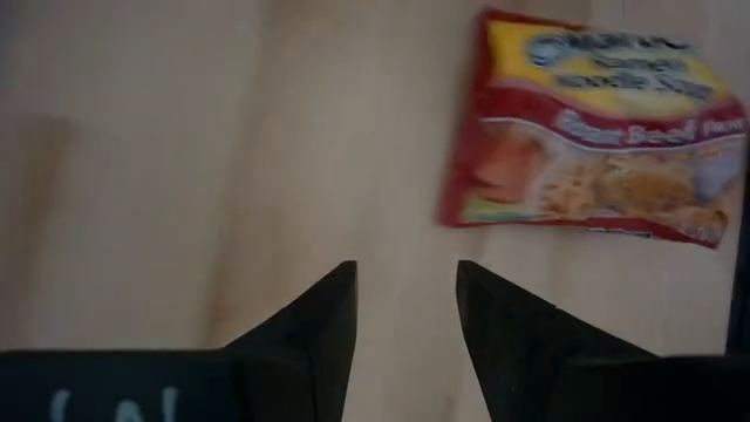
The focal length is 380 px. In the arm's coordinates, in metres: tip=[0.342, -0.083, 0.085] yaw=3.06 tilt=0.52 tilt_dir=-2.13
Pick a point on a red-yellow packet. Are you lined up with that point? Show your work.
Red-yellow packet: pixel (600, 140)
Spot straight below the gripper: (354, 270)
Gap right in the image ≈ 0.110 m
Gap up in the image ≈ 0.062 m
Image right, in the arm's axes = (cos(yaw), sin(yaw)) = (cos(3.06), sin(3.06)) = (-0.997, 0.082)
Image up, in the arm's axes = (-sin(yaw), cos(yaw)) = (-0.082, -0.997)
Move = gap right × image right + gap up × image up = 0.110 × (-0.997, 0.082) + 0.062 × (-0.082, -0.997) = (-0.115, -0.053) m
New position = tip + move = (0.342, -0.083) + (-0.115, -0.053) = (0.227, -0.136) m
Length of the move = √((-0.115)² + (-0.053)²) = 0.127 m
Lined up (within 0.02 m)? 0.127 ≥ 0.02, so no
